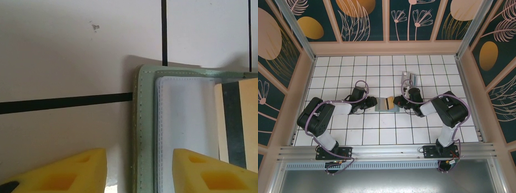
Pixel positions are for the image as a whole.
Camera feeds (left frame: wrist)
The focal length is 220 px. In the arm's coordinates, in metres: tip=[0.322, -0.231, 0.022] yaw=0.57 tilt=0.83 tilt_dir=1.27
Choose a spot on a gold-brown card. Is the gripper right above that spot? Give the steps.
Gold-brown card: at (251, 121)
Where the gripper would land: (122, 151)
Offset right in the image ≈ 0.090 m
Offset up in the image ≈ 0.007 m
Image right, in the arm's axes = (cos(yaw), sin(yaw)) = (cos(0.57), sin(0.57)) = (0.842, 0.540)
Image up, in the arm's axes = (-sin(yaw), cos(yaw)) = (-0.540, 0.842)
Move = offset right · image right + offset up · image up = 0.090 · (0.842, 0.540) + 0.007 · (-0.540, 0.842) = (0.072, 0.054) m
Target = tip + move = (0.322, -0.231) + (0.072, 0.054) = (0.394, -0.177) m
Length of the move = √(0.072² + 0.054²) = 0.090 m
Lined up (within 0.02 m)? 0.090 ≥ 0.02, so no
